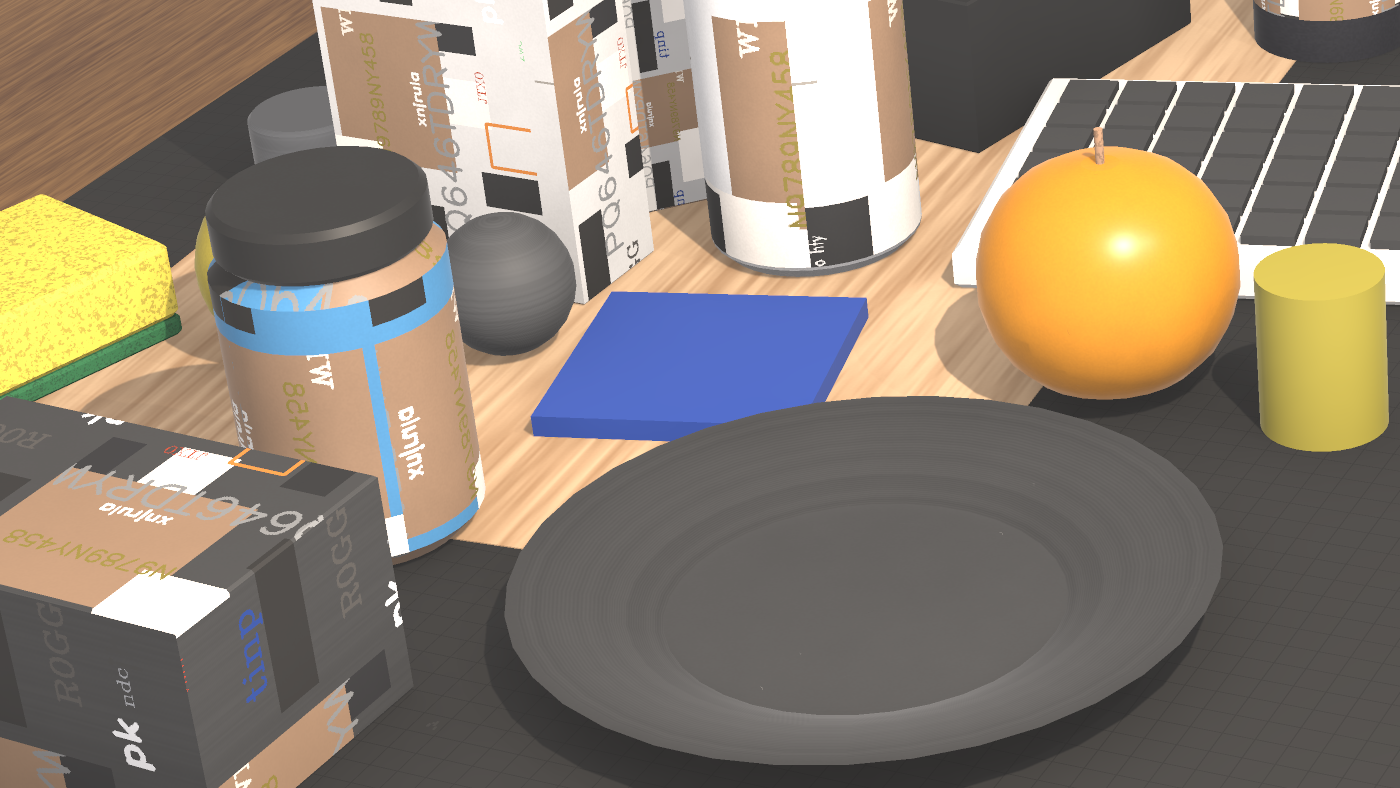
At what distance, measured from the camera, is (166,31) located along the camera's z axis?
3.343 m

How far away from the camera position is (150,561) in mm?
886

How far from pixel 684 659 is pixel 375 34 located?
0.278 metres

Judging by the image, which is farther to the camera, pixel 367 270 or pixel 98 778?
pixel 367 270

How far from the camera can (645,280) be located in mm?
1139

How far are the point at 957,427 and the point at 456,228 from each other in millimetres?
209

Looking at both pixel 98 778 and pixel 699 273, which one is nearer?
pixel 98 778

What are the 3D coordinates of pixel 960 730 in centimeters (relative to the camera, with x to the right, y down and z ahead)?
(6.2, 7.9, 87.0)

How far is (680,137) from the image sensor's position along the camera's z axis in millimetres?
1175

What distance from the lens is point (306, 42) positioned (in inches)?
53.19

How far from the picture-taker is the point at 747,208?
44.13 inches

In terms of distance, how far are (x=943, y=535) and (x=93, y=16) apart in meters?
2.534

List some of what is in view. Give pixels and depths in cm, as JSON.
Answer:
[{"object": "jar", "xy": [348, 331], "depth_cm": 95.9}, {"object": "cylinder", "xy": [1321, 346], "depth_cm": 98.3}]

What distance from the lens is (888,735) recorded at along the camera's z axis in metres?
0.874

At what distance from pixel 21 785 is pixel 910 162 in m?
0.359

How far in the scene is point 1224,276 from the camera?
101.0 cm

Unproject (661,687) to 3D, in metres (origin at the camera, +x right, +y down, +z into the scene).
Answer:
(-0.009, 0.072, 0.909)

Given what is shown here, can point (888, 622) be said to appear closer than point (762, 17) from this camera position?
Yes
